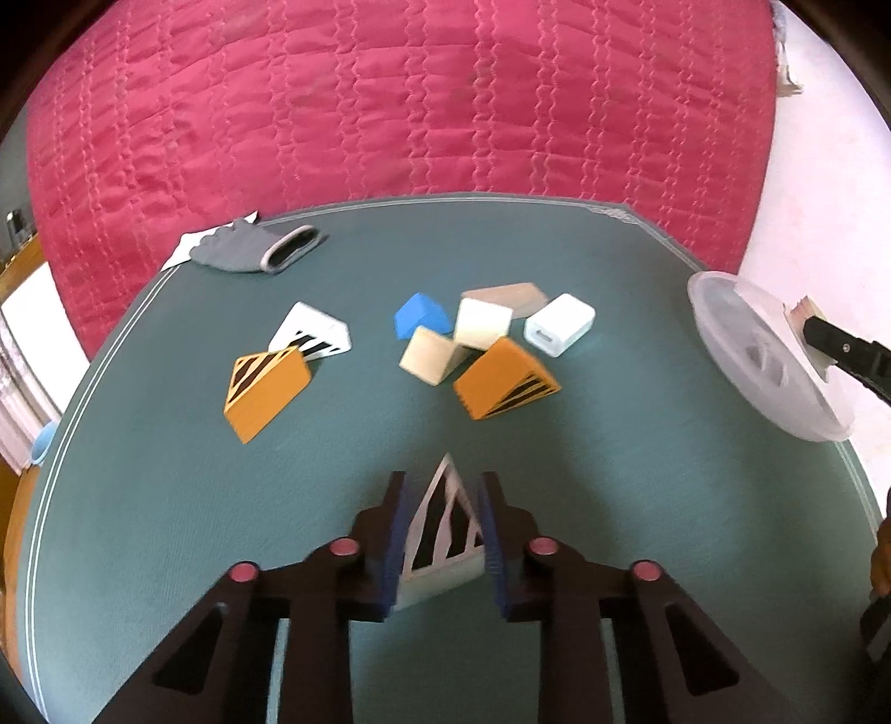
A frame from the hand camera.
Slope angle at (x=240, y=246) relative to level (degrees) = 6 degrees
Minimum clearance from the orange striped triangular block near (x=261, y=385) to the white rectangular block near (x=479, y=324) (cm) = 8.9 cm
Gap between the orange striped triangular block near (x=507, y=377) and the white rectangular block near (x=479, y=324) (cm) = 1.0 cm
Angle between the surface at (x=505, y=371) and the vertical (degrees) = 45 degrees
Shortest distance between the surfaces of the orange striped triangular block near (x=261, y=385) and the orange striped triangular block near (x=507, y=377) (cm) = 8.6 cm
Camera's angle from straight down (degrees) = 47 degrees
